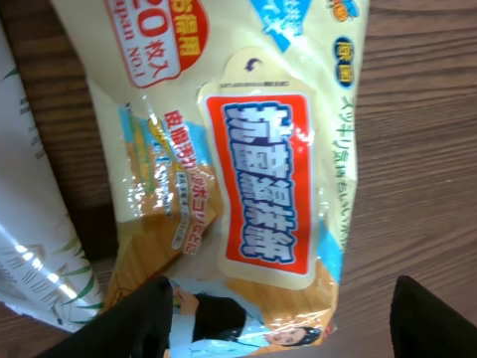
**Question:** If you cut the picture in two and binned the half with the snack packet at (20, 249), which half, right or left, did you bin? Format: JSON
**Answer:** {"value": "left"}

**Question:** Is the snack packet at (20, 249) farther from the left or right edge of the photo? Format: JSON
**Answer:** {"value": "right"}

